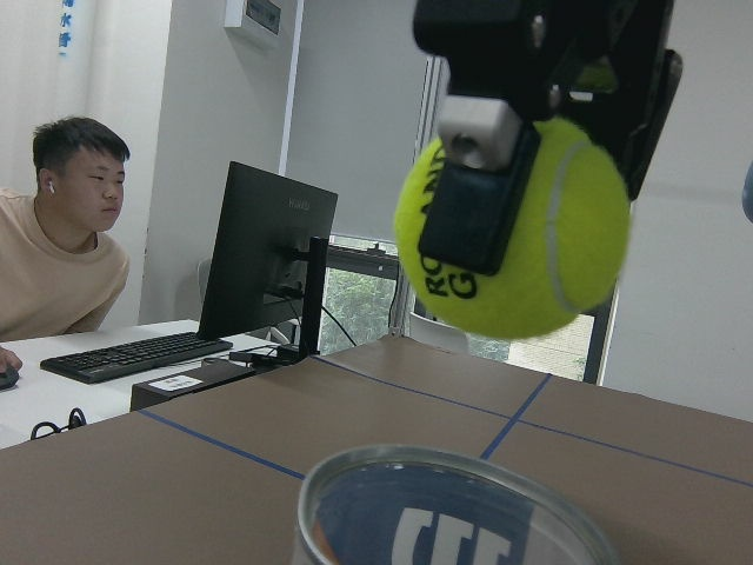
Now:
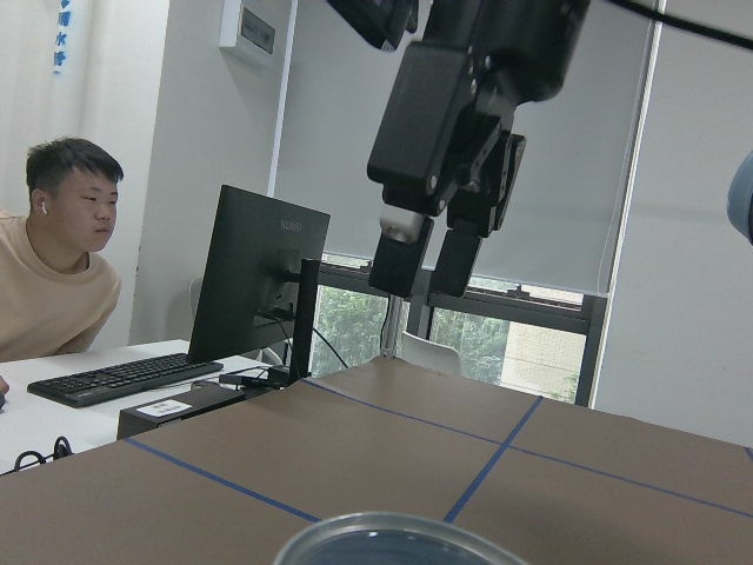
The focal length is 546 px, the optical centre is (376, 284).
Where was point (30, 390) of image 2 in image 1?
[42, 366]
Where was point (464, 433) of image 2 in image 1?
[473, 408]
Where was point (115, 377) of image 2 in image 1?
[127, 354]
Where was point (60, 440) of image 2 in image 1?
[75, 412]
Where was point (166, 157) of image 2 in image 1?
[173, 138]
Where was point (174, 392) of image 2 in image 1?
[185, 369]
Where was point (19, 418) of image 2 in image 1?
[33, 392]
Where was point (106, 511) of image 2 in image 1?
[122, 477]
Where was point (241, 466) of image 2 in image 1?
[253, 437]
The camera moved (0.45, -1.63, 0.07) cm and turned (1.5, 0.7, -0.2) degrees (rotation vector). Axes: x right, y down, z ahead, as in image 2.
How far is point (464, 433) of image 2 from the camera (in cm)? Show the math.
In image 1: (473, 408)
Lens distortion: small
Without the rotation = (473, 408) rotated by (-1.5, -0.7, 0.2) degrees = (466, 423)
Disparity in y = 423 - 433 = -10 px
Pixels from centre = 423 - 284 = 139 px
Depth = (focal length × move down - pixels from centre × move ahead) / disparity = (546 × (-1.63) - 139 × 0.07) / (-10) = (-889.98 - 9.73) / (-10) = -899.71 / (-10) = 90.0 cm
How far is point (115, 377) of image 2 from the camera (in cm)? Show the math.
In image 1: (127, 354)
Lens distortion: small
Without the rotation = (127, 354) rotated by (-1.5, -0.7, 0.2) degrees = (118, 368)
Disparity in y = 368 - 377 = -9 px, too small to triangulate
Depth ≈ 117.6 cm
